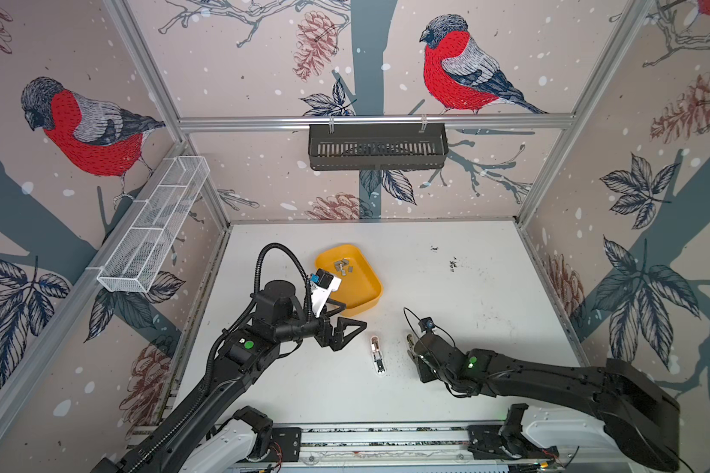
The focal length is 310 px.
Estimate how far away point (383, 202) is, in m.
1.224
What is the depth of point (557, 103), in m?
0.925
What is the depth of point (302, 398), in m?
0.829
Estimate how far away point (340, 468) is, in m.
0.719
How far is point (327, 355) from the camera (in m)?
0.917
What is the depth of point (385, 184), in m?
1.162
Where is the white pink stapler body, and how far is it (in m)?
(378, 358), 0.867 m
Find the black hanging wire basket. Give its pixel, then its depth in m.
(422, 146), 0.953 m
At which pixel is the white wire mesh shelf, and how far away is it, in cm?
(130, 268), 70.7 cm
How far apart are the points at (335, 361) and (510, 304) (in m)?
0.579
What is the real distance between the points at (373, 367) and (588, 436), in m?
0.489
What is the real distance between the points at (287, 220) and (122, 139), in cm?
60.5
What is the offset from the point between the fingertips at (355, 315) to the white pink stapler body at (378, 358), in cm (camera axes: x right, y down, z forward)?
6.3, 15.4, 16.1
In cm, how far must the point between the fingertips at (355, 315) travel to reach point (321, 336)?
10.6
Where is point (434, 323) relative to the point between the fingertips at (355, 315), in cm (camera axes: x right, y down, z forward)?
19.8, 3.7, 7.5
